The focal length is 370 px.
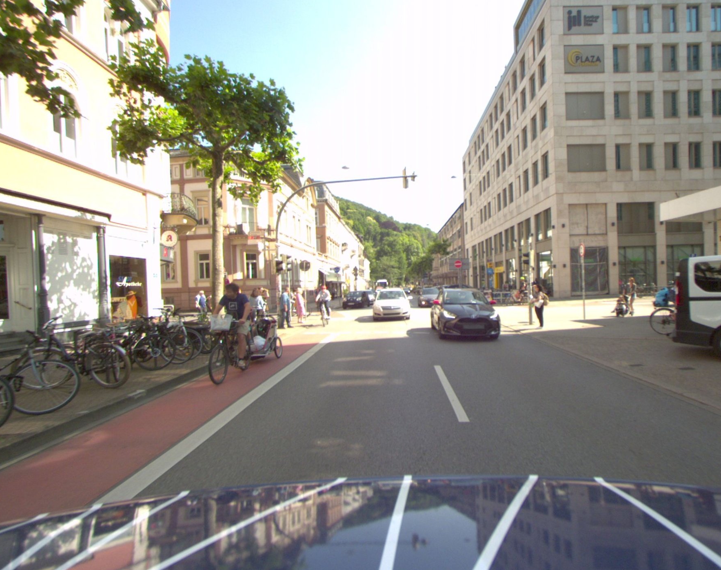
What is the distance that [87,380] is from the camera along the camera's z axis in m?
6.31

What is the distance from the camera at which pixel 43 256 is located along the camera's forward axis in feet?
39.9

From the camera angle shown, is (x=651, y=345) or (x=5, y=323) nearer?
(x=651, y=345)

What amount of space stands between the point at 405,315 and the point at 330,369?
894 centimetres

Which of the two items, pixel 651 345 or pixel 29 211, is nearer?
pixel 651 345

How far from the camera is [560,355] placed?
8408mm

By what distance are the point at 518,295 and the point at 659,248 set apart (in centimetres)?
1436

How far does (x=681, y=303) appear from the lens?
6072mm

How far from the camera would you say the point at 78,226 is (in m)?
13.2

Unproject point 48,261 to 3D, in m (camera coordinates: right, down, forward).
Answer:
(-9.02, -0.69, 12.35)

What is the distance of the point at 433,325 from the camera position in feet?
43.6

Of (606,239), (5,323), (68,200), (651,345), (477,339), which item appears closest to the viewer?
(651,345)

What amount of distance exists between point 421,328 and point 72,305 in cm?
1162

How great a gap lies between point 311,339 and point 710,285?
10630 mm

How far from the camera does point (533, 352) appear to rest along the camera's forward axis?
8.87 m

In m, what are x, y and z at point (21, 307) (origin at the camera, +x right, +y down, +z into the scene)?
(-9.32, 0.64, 11.83)

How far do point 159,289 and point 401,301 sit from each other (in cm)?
1023

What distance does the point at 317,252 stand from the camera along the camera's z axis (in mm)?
48474

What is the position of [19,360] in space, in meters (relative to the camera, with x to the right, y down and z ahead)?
(-4.30, 0.98, 5.42)

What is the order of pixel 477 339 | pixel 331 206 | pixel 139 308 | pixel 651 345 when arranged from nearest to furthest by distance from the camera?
1. pixel 651 345
2. pixel 477 339
3. pixel 139 308
4. pixel 331 206

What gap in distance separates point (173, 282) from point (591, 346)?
30.1 meters

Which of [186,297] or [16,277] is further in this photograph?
[186,297]

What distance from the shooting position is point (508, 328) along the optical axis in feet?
43.7
